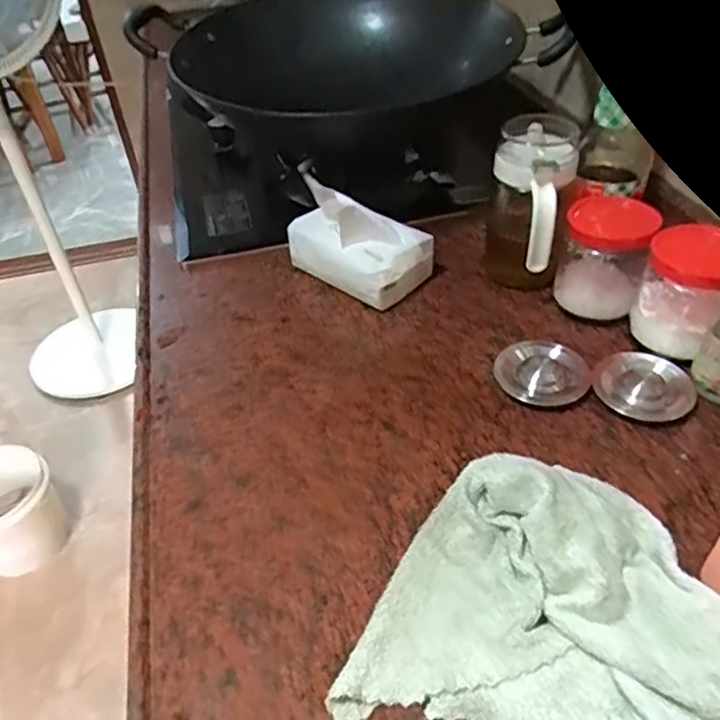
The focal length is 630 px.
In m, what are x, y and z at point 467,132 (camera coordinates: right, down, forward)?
(0.144, -0.305, 0.839)

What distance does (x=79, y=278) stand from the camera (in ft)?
7.01

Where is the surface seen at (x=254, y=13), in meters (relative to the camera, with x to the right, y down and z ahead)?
(-0.153, -0.506, 0.916)

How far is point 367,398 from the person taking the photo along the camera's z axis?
1.911ft

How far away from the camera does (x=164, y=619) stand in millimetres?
437

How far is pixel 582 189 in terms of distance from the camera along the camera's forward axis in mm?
644

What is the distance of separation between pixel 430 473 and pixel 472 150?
53.3 cm

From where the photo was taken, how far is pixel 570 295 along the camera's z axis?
64.5cm

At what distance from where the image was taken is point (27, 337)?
207.3 centimetres

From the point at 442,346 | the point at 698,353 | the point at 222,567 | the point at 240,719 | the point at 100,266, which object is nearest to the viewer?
the point at 240,719

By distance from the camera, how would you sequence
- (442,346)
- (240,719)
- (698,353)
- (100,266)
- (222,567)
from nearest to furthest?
(240,719) < (222,567) < (698,353) < (442,346) < (100,266)

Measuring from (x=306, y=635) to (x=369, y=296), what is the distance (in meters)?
0.36

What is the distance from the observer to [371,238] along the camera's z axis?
25.75 inches

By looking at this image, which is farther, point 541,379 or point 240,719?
point 541,379

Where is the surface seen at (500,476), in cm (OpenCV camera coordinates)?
(9.9, 8.2, 44.1)

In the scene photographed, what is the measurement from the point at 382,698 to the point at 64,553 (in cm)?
119.5

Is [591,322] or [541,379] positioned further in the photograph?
[591,322]

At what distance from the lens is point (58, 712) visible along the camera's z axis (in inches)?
42.89

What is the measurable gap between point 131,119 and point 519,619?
2.09 meters

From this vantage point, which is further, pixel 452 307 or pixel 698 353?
pixel 452 307

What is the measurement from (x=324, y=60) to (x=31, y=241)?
1.98 meters

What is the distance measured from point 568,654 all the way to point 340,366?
0.33 m

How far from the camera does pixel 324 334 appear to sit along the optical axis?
0.66 metres
